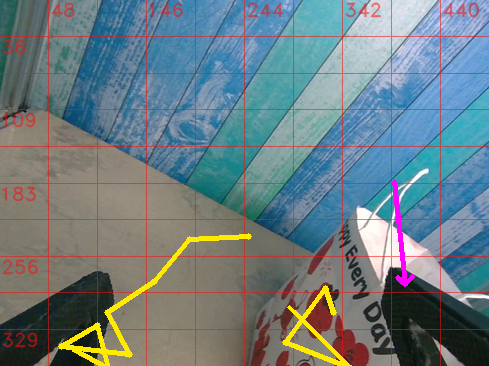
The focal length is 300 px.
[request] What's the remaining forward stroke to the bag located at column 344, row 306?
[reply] 13.2 cm along the approach axis.
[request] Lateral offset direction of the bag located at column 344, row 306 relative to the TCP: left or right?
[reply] It's right for the bag located at column 344, row 306.
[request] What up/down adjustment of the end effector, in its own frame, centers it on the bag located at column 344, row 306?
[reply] Should be 16.3 cm down.
